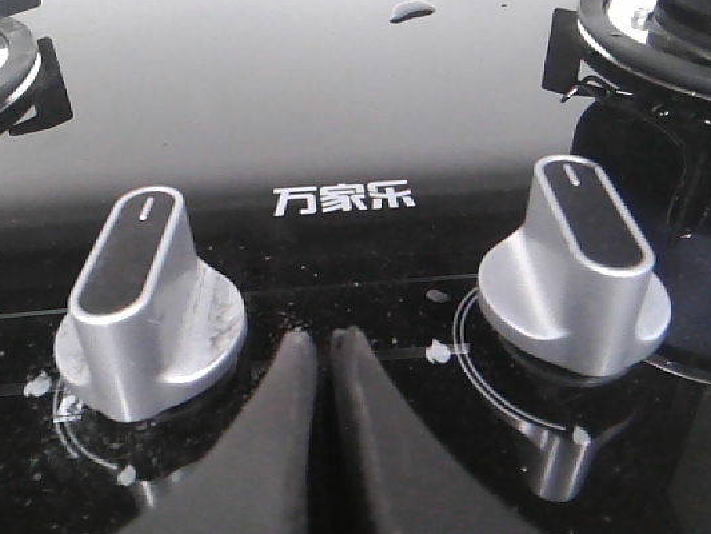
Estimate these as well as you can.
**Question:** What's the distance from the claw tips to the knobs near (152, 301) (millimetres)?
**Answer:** roughly 37 mm

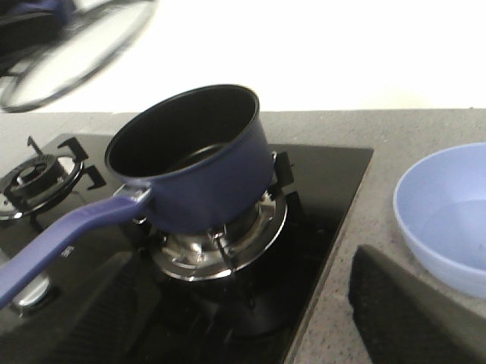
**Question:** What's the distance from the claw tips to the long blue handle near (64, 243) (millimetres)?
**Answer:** roughly 196 mm

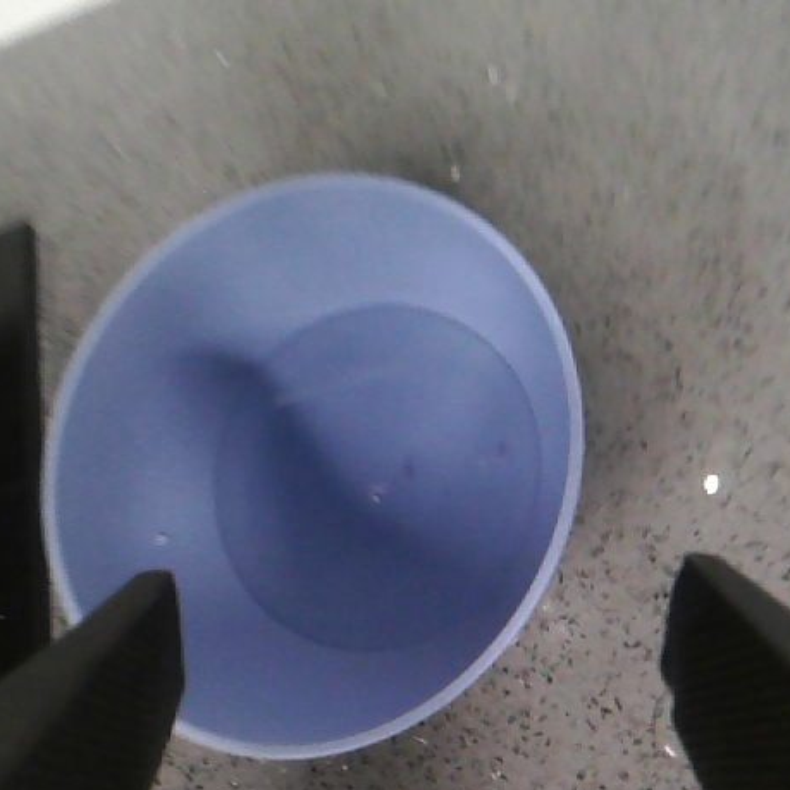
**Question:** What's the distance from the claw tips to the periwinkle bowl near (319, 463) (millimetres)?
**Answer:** roughly 175 mm

